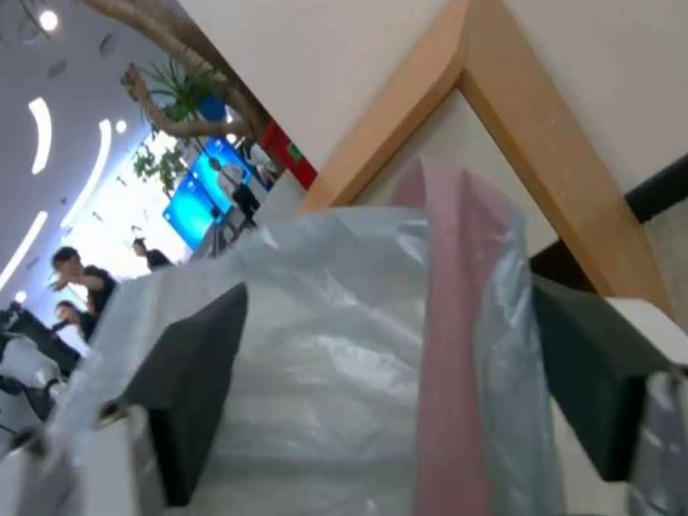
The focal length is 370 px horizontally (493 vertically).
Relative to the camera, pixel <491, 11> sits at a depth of 51 centimeters.
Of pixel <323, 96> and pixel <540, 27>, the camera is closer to pixel <540, 27>.
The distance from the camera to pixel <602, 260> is 40 centimeters.
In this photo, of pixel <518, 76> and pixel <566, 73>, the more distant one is pixel <566, 73>.
